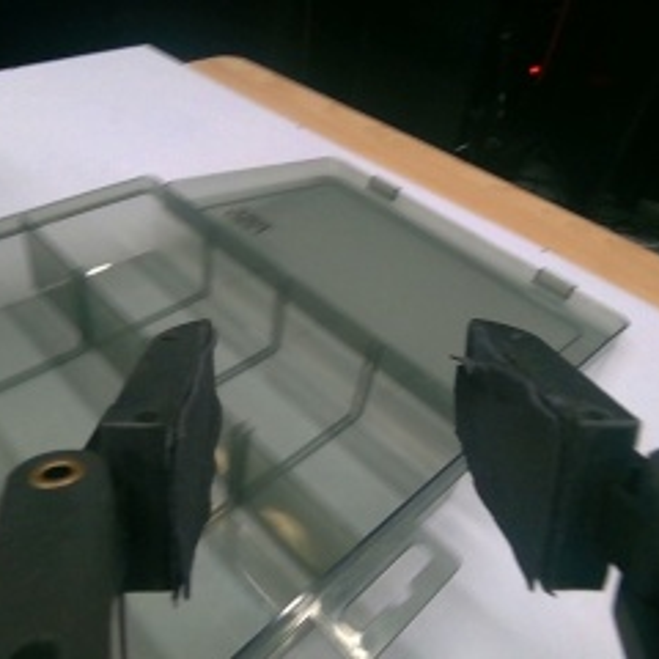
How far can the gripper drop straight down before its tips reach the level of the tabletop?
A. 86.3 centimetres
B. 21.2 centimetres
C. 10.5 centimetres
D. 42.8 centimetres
C. 10.5 centimetres

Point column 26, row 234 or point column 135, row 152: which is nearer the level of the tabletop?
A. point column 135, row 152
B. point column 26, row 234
A. point column 135, row 152

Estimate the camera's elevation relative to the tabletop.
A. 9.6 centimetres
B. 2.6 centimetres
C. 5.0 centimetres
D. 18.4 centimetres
D. 18.4 centimetres

